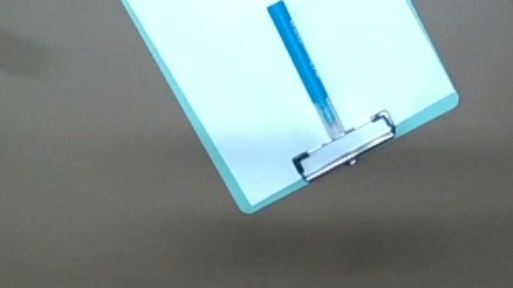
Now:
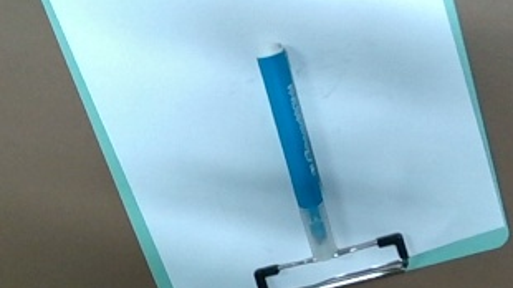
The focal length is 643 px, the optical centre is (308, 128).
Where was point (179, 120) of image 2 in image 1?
[223, 62]
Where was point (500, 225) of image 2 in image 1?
[451, 91]
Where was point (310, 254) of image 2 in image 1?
[327, 138]
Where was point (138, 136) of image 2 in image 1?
[198, 80]
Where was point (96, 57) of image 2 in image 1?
[163, 31]
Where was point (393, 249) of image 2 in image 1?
[382, 121]
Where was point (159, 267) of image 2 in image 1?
[227, 172]
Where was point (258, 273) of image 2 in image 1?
[295, 159]
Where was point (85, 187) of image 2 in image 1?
[167, 124]
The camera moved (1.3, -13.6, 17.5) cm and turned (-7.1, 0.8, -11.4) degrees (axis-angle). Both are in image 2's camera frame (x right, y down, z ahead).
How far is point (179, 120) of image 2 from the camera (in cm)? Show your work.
In image 1: (223, 62)
Lens distortion: small
Corrected for the turn = (223, 62) rotated by (7.1, -0.8, 11.4) degrees = (235, -37)
Parallax in y = -37 - 120 = -157 px
Pixels from centre = -37 - 128 = -165 px
Depth = (focal length * move down - pixels from centre * move ahead) / parallax = (643 * (-13.6) - (-165) * 17.5) / (-157) = (-8744.8 - (-2887.5)) / (-157) = -5857.3 / (-157) = 37.3 cm
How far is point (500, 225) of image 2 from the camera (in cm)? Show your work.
In image 1: (451, 91)
Lens distortion: small
Corrected for the turn = (451, 91) rotated by (7.1, -0.8, 11.4) degrees = (456, 39)
Parallax in y = 39 - 225 = -186 px
Pixels from centre = 39 - 128 = -89 px
Depth = (focal length * move down - pixels from centre * move ahead) / parallax = (643 * (-13.6) - (-89) * 17.5) / (-186) = (-8744.8 - (-1557.5)) / (-186) = -7187.3 / (-186) = 38.6 cm
